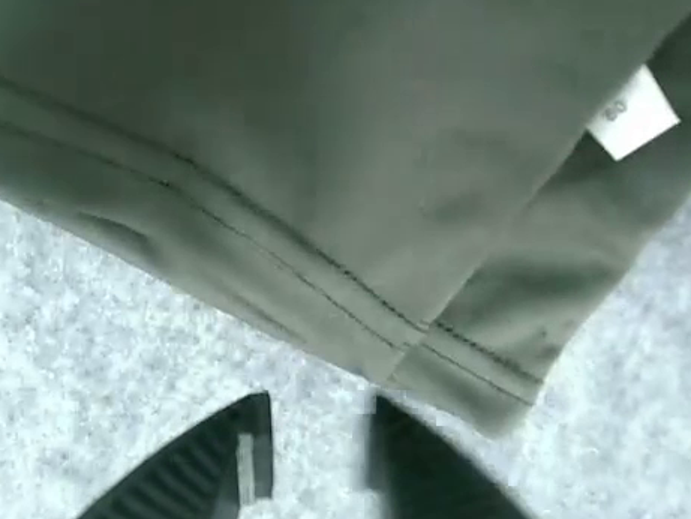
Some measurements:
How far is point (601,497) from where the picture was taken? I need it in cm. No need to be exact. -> approx. 20 cm
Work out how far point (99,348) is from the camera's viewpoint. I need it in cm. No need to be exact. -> approx. 17 cm
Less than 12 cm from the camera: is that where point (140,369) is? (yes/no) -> no
